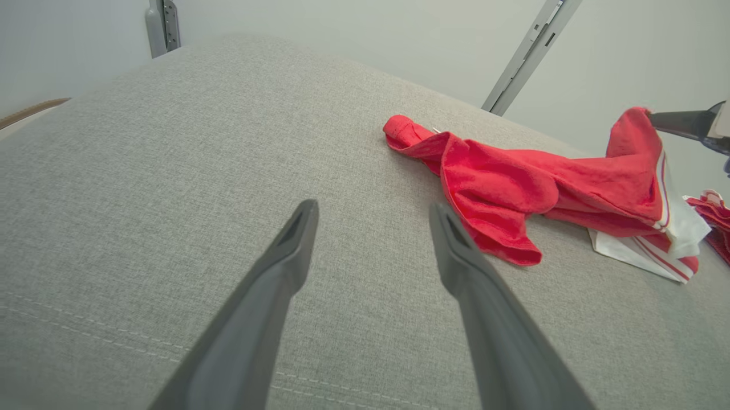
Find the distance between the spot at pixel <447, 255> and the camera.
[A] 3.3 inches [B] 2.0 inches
A
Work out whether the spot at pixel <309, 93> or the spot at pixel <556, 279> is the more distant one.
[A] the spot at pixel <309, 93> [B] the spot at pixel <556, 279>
A
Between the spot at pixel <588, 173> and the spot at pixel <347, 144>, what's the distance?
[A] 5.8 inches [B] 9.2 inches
B
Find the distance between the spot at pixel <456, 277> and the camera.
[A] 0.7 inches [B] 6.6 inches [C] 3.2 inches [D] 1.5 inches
C
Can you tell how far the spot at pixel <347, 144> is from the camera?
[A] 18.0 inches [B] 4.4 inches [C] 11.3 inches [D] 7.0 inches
C
